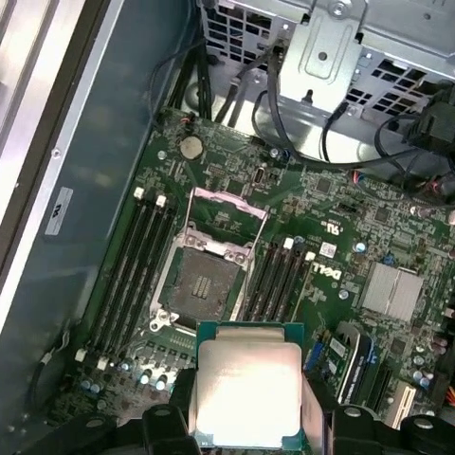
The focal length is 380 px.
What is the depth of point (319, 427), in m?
0.116
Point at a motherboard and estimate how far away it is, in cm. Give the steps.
Position in the image: (232, 232)
Edge pixels: (104, 263), (432, 373)
Span in pixels = √((432 − 104)² + (373 − 263)²) = 346 px
Physical span ≈ 30.6 cm
Depth = focal length × physical span ÷ span in pixels = 380 × 30.6 ÷ 346 = 33.6 cm
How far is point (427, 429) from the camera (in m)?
0.101
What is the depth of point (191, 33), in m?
0.341
